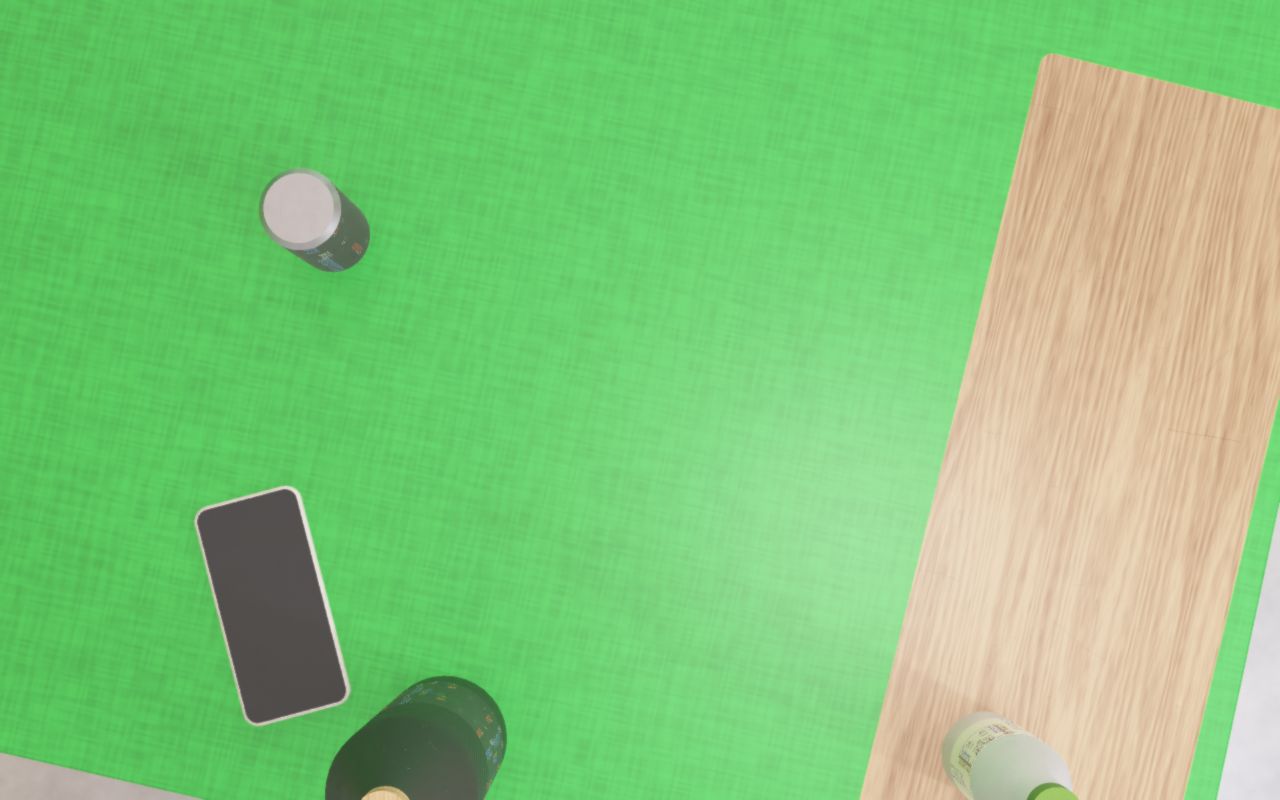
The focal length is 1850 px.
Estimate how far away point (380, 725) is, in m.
1.064
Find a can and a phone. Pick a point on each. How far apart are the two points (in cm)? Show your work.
Can: pixel (314, 220), depth ≈ 118.0 cm
Phone: pixel (272, 605), depth ≈ 129.4 cm
Offset in the image plane ≈ 26.3 cm
Depth offset = 129.4 - 118.0 = 11.4 cm
Distance = √(offset in the image plane² + depth offset²) = √(26.3² + 11.4²) = 28.7 cm
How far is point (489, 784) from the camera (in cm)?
116.8
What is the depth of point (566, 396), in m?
1.309
